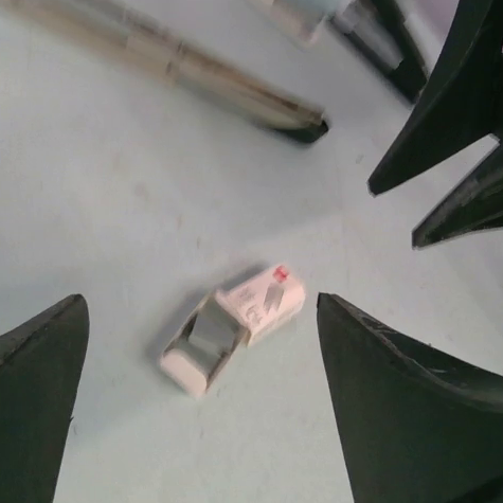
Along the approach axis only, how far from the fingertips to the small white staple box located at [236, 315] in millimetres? roughly 64 millimeters
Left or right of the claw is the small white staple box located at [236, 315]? right
